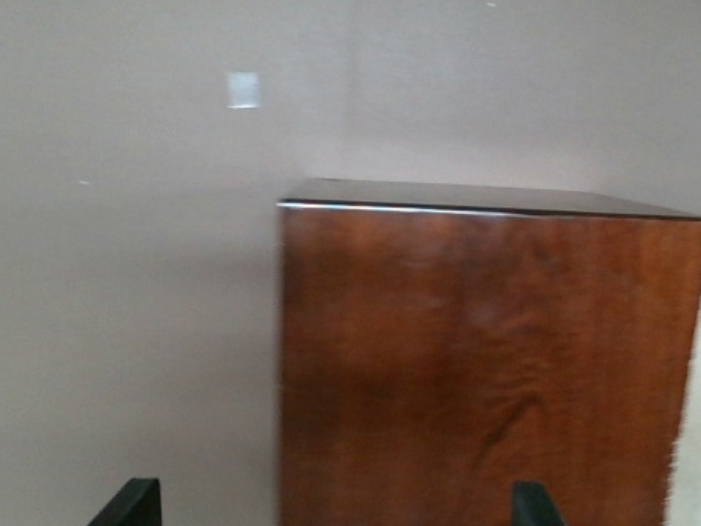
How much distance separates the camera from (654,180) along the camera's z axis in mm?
540

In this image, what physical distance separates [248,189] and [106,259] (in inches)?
5.77

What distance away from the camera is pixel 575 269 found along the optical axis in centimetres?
34.5

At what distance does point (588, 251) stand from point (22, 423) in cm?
54.5

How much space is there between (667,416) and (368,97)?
13.61 inches

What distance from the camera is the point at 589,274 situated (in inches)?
13.60

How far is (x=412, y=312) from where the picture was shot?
1.148 ft

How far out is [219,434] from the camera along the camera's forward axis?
590mm

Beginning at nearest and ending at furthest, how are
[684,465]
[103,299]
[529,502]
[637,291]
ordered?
[529,502] < [637,291] < [684,465] < [103,299]

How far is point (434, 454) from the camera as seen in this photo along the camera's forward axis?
36.8cm

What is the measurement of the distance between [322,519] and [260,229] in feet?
0.880

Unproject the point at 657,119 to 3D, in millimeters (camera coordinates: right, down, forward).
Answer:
(280, -131, 530)

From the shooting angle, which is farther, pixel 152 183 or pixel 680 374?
pixel 152 183

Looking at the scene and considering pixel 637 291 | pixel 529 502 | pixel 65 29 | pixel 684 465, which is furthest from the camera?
pixel 65 29

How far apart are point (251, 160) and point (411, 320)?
258 millimetres

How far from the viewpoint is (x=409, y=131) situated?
534 millimetres

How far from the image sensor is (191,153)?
538 millimetres

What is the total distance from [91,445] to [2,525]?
13.1 cm

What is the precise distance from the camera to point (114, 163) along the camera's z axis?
1.772 feet

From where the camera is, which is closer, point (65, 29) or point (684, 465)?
point (684, 465)

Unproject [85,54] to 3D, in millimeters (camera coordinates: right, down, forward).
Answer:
(-228, -180, 522)

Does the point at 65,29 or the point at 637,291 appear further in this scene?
the point at 65,29

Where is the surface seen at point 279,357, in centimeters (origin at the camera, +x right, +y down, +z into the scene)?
(-4.2, 5.6, 35.5)
